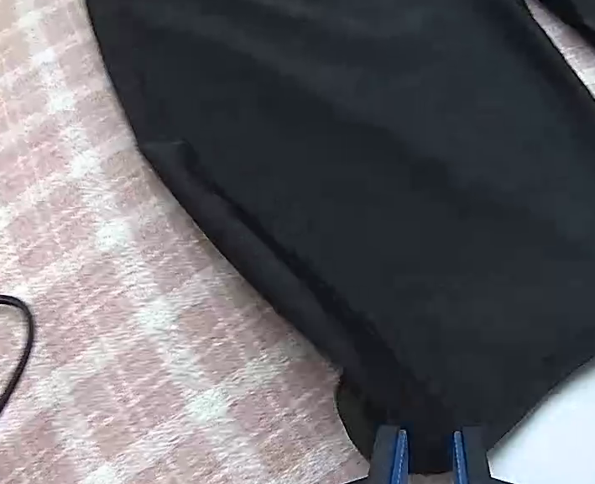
<question>Pixel (x=233, y=467) and the pink checked cloth @ (x=20, y=155): which is further from the camera?
[a] pixel (x=233, y=467) [b] the pink checked cloth @ (x=20, y=155)</question>
<answer>b</answer>
<question>what depth is pixel (x=294, y=167) at
[a] 20.2 cm [b] 9.2 cm [c] 13.6 cm [d] 6.2 cm</question>
<answer>a</answer>
<question>Guess how far pixel (x=319, y=322) is from the lens.
[a] 8.9 cm [b] 18.6 cm [c] 12.8 cm</question>
<answer>b</answer>
